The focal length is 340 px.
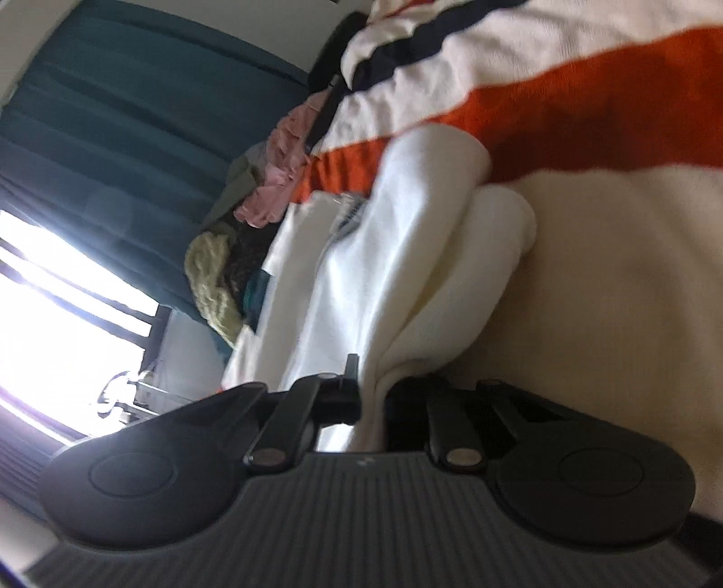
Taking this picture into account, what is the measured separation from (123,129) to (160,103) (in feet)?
0.787

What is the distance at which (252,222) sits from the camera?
1166mm

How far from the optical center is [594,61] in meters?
0.123

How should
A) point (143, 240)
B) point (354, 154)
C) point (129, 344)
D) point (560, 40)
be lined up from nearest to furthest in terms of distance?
point (560, 40), point (354, 154), point (143, 240), point (129, 344)

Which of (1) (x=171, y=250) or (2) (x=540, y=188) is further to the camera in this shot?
(1) (x=171, y=250)

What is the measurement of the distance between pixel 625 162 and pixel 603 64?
0.233 ft

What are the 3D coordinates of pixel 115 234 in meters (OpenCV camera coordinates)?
(-1.208, -0.225, 1.263)

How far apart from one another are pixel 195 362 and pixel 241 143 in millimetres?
1138

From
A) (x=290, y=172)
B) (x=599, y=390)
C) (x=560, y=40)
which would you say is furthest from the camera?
(x=290, y=172)

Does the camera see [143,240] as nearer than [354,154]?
No

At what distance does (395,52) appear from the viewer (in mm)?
393

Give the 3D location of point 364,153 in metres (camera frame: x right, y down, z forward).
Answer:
(-0.005, -0.149, 0.371)

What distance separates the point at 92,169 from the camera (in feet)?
3.902

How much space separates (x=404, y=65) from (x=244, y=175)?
3.576 feet

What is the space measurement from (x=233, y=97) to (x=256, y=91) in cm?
13.6

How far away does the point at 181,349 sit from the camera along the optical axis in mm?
1488

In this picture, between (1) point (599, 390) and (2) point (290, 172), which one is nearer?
(1) point (599, 390)

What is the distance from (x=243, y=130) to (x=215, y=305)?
944 millimetres

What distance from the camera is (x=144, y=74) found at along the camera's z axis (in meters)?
1.262

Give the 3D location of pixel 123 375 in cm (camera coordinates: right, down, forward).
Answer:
(-124.6, 47.3, 133.0)

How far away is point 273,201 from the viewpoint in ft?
3.729

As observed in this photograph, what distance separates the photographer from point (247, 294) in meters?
1.128

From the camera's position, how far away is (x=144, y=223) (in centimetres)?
133.2
